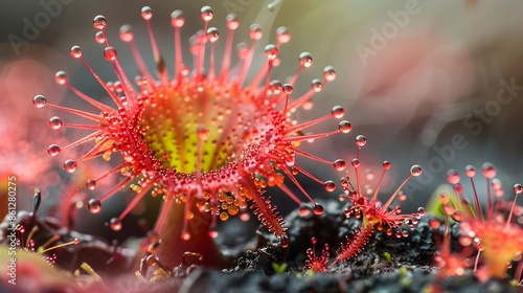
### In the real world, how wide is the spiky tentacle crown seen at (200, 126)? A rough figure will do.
2cm

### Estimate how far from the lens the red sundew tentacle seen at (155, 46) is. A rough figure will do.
5cm

